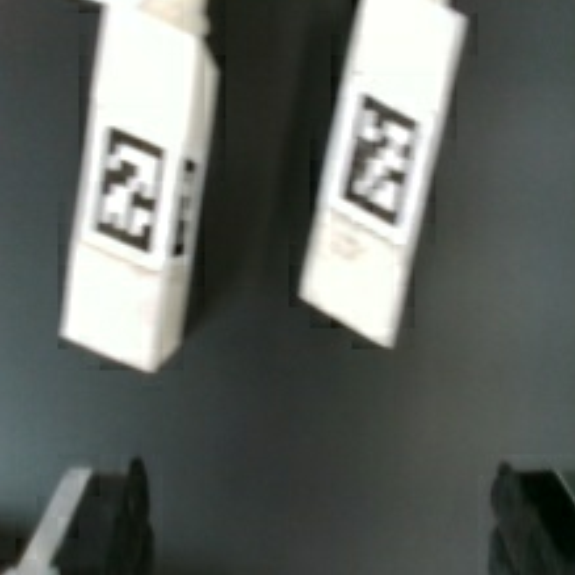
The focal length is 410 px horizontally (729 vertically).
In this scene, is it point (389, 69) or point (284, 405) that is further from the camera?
point (284, 405)

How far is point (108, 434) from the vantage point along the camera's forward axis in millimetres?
168

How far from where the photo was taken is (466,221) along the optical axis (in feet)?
0.534

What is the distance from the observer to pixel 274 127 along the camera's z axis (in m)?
0.162

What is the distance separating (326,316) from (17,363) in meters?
0.124

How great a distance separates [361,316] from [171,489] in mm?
88

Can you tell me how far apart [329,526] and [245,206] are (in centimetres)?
8.0

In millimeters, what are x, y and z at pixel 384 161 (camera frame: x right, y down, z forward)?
(31, -23, 133)

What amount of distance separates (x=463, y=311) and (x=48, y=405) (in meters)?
0.167

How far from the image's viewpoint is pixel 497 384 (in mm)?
165

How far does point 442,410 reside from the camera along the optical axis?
0.166 meters

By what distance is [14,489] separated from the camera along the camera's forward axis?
0.558 ft

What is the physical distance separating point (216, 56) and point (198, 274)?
4.8 cm

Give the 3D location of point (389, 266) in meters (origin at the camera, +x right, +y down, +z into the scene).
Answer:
(0.033, -0.004, 0.134)

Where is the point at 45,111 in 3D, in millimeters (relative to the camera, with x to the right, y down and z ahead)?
(-94, -39, 163)

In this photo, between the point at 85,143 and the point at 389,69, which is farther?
the point at 85,143

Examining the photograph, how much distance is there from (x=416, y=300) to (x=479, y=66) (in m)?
0.056

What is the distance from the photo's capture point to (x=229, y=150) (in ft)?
0.534

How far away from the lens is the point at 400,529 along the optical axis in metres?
0.168

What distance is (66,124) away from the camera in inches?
6.43

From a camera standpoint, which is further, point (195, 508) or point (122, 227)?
point (195, 508)
